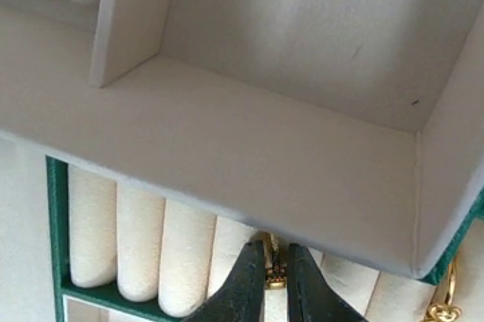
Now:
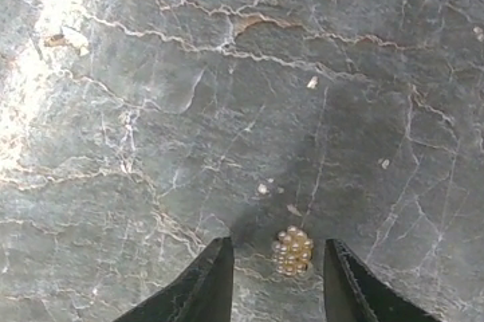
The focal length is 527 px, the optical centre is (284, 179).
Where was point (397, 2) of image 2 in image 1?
out of view
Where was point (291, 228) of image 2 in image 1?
out of view
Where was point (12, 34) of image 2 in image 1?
out of view
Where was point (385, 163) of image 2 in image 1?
out of view
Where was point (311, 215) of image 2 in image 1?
out of view
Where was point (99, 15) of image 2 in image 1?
out of view
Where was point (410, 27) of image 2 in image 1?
out of view
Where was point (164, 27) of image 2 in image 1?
out of view
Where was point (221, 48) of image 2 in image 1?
out of view
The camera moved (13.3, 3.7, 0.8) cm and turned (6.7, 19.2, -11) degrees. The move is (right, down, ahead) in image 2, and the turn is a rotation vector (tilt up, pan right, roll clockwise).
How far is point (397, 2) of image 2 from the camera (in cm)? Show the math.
In image 1: out of view, so can't triangulate
Depth by eye: about 13.4 cm
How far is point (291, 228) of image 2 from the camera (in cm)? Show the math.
In image 1: out of view, so can't triangulate
Depth by eye: about 15.4 cm
